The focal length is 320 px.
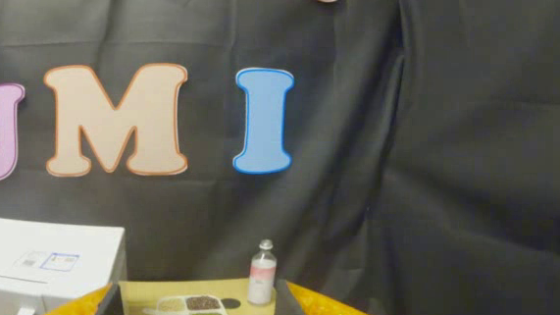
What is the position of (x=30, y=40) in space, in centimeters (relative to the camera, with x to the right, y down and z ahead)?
(-62.4, -36.1, 57.0)

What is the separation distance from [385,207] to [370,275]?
0.868 feet

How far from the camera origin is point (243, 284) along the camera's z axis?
0.837 meters

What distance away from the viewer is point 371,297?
95.4 cm

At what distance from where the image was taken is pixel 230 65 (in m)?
0.776

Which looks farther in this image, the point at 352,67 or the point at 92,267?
the point at 352,67

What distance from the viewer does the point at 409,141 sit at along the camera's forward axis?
88.3 cm

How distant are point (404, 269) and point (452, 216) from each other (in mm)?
243

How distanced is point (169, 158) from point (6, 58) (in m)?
0.559

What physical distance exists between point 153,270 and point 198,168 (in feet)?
1.158

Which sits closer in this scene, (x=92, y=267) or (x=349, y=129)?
(x=92, y=267)

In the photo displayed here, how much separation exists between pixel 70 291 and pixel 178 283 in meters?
0.549

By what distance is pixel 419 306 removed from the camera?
2.494 ft

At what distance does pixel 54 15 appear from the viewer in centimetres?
58.5

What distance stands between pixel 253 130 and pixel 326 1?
521mm

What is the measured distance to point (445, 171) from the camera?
2.496ft

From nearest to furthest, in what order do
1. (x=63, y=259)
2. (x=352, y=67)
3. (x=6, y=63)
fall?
(x=63, y=259) → (x=6, y=63) → (x=352, y=67)

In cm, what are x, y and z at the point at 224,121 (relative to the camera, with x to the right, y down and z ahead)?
(-14.2, -10.6, 79.1)

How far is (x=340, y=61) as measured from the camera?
889 millimetres

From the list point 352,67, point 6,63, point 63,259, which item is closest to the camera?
point 63,259

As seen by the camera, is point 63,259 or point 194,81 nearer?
point 63,259

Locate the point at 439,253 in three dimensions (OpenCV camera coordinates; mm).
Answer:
(458, 285, 740)

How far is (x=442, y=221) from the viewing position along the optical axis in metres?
0.752
